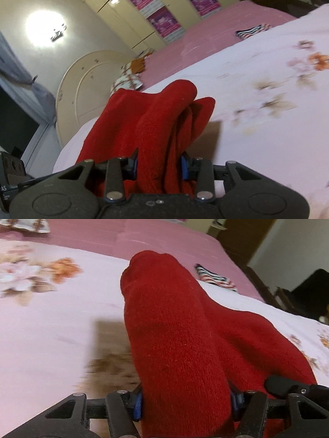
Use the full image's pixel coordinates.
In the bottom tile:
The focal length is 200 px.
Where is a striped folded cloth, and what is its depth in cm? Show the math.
Position in the image: (214, 277)
Edges: (195, 270), (237, 291)
Apparent size = sqrt((237 - 195)^2 + (291 - 270)^2) = 47 px
Actual size: about 27.7 cm
Depth = focal length * actual size / apparent size = 200 * 27.7 / 47 = 117.9 cm
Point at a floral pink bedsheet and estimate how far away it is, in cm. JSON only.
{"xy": [34, 321], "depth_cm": 22.7}
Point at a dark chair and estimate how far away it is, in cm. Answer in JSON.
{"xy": [314, 294], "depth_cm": 207.4}
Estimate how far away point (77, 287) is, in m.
0.310
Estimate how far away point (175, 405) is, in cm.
10.7
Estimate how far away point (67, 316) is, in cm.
26.1
